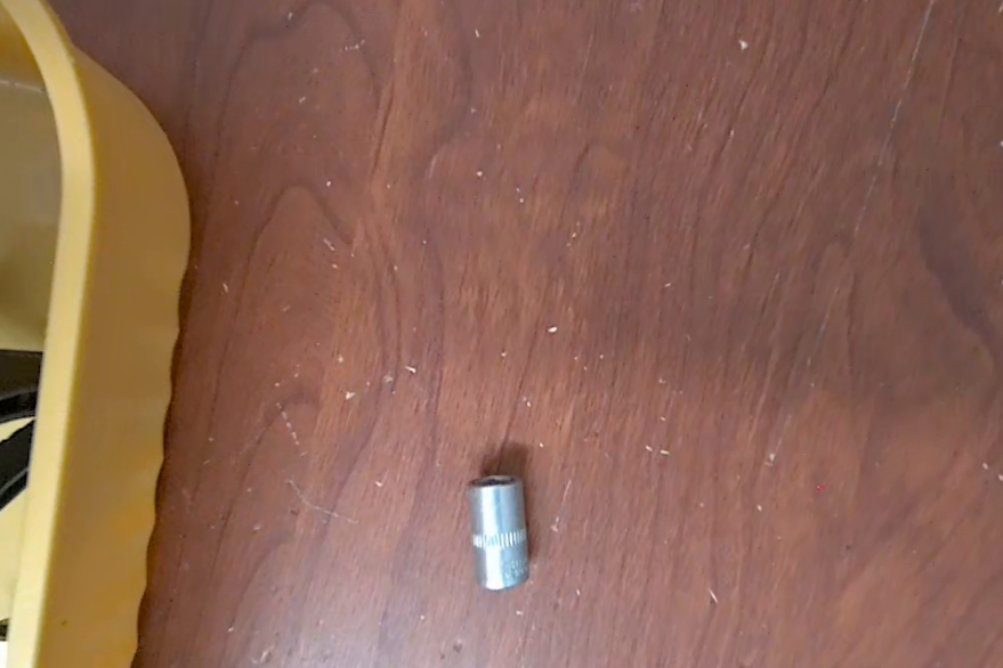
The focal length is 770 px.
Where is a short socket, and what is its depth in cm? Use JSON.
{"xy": [493, 494], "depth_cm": 18.5}
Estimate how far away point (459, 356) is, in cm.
19.7
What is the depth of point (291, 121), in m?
0.197
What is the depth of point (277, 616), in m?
0.202
